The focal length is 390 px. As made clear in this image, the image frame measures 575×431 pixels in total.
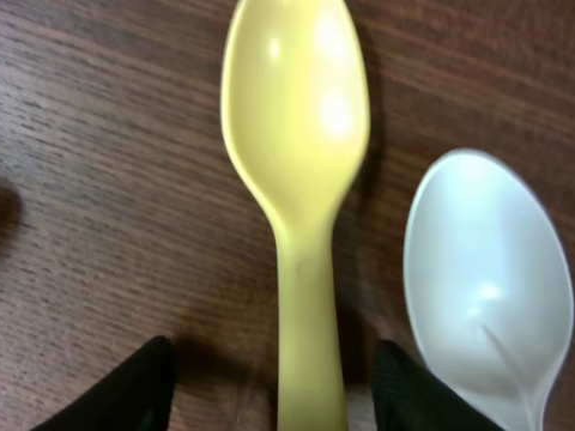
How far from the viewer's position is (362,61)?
9.2cm

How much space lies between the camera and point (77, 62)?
0.092 m

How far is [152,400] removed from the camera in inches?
3.10

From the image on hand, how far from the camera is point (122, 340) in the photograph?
0.096 metres

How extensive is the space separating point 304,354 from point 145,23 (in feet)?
0.286

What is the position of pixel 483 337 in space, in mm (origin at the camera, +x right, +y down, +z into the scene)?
(48, 30, 97)

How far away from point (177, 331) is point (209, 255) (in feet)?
0.068

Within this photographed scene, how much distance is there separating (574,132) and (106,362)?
13.1 cm

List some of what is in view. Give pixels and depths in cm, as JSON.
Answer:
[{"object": "yellow spoon", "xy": [295, 180], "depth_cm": 8.9}]

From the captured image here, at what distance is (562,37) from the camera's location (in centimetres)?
9.7

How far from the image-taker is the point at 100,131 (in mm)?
93

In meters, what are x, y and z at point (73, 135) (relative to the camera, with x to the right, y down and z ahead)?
(-0.052, -0.020, 0.093)

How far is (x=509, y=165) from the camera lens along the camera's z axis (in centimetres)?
9.8

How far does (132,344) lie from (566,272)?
0.363 feet

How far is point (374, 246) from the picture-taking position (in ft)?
0.320
